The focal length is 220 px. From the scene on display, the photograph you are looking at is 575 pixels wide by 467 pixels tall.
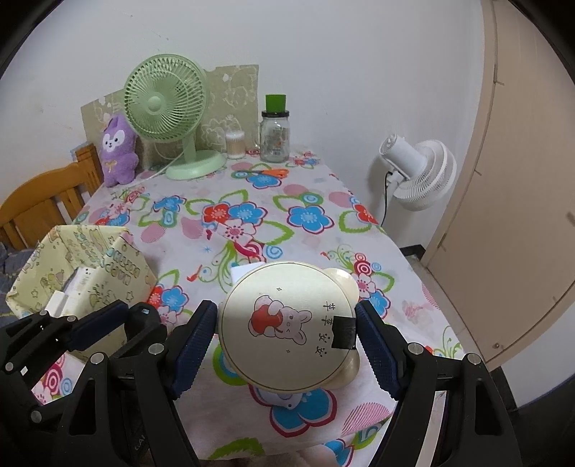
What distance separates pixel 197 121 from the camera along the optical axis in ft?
1.30

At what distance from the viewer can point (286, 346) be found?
102 millimetres

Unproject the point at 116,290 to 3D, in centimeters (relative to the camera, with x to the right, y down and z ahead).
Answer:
(-17.9, 4.7, 18.0)

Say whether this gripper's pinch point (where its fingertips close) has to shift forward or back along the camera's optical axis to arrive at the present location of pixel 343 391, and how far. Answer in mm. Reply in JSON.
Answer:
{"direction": "forward", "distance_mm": 49}

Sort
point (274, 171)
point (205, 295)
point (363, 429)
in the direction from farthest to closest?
point (274, 171) > point (205, 295) > point (363, 429)

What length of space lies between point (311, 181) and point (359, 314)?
1.384 feet

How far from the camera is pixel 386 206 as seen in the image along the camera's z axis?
0.73 metres

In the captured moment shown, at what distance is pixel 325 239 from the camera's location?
34.2cm

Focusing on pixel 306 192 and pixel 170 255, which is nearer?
pixel 170 255

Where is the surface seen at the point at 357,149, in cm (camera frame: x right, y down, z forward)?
(26.7, -36.0, 73.8)

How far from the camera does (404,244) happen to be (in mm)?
1194

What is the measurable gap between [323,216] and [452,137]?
0.95 meters

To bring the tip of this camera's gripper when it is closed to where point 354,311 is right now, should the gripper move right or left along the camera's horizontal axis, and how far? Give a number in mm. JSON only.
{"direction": "right", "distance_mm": 36}

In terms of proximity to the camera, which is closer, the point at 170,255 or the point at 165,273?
the point at 165,273

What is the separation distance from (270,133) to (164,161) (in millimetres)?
361

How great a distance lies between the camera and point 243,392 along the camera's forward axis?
0.581ft

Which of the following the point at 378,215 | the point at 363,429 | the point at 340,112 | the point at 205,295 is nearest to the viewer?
the point at 363,429

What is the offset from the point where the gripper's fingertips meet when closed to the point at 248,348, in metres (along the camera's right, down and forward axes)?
(-0.020, 0.015, -0.027)

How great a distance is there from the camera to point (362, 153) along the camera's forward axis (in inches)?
29.71

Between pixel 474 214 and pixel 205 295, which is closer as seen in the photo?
pixel 205 295

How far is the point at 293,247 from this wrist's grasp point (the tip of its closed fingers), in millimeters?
200

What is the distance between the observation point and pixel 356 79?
0.55m

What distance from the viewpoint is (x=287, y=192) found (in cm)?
44.6

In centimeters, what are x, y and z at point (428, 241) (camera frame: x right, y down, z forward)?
(91.5, -2.8, 120.8)

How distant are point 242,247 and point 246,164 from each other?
0.33 m

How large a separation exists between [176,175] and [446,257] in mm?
1390

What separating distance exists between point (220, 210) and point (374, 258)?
27.9cm
